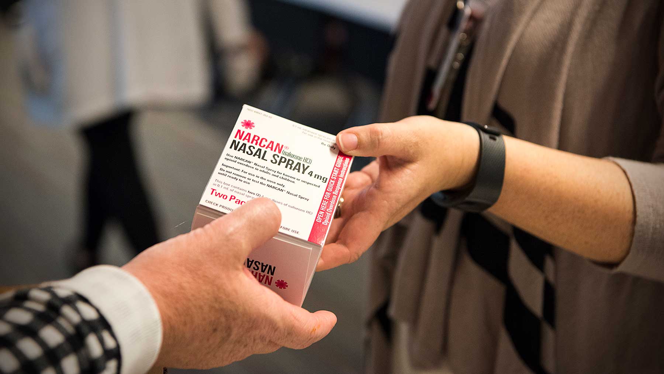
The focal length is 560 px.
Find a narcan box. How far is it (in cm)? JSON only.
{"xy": [285, 182], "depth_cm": 36.5}
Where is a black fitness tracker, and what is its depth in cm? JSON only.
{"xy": [483, 176], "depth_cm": 40.9}
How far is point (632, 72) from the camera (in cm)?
41.0
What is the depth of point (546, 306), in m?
0.454
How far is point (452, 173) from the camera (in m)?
0.417
